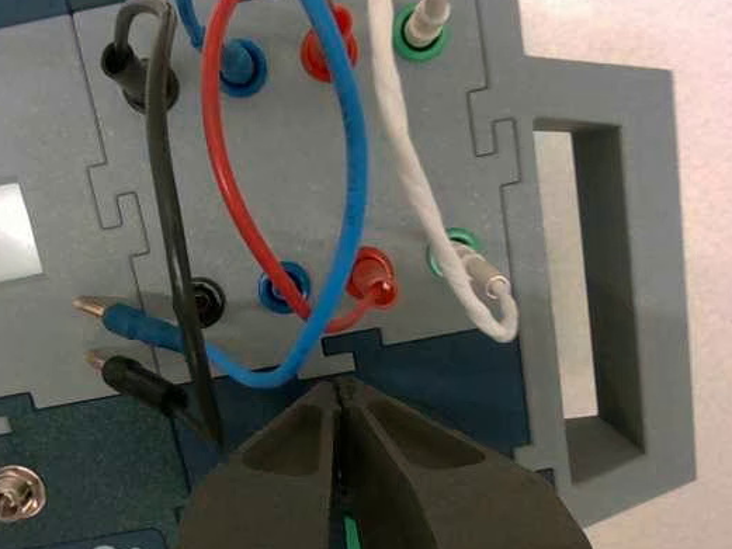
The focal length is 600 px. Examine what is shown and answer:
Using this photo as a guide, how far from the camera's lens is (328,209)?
15.5 cm

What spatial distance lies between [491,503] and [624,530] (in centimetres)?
24.2

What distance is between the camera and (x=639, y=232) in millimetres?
166

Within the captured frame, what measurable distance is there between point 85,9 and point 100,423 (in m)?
0.108

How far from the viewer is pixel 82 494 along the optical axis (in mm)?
161

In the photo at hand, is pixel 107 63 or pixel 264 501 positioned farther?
pixel 107 63

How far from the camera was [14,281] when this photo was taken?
149 mm

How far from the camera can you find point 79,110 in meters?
0.144

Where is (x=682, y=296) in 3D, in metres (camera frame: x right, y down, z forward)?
(0.084, 0.006, 0.170)

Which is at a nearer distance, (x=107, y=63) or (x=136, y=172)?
(x=107, y=63)

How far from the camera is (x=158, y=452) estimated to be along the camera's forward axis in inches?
6.34

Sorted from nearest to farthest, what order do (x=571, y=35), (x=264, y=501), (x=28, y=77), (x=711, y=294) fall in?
(x=264, y=501) → (x=28, y=77) → (x=571, y=35) → (x=711, y=294)

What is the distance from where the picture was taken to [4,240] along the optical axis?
0.147m

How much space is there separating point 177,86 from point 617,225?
12.2 cm

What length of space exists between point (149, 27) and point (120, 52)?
0.031 m

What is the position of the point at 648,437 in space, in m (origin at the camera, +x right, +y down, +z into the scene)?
(0.079, 0.046, 0.176)

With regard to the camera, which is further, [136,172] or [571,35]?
[571,35]

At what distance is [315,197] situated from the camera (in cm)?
15.4

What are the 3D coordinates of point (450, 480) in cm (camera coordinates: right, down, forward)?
(1.2, 2.9, 8.5)

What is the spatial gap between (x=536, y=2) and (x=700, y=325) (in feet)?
0.489

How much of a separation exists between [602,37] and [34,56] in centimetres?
20.2

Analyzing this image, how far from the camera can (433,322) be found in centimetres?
16.3

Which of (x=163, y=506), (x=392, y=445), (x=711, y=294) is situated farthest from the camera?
(x=711, y=294)
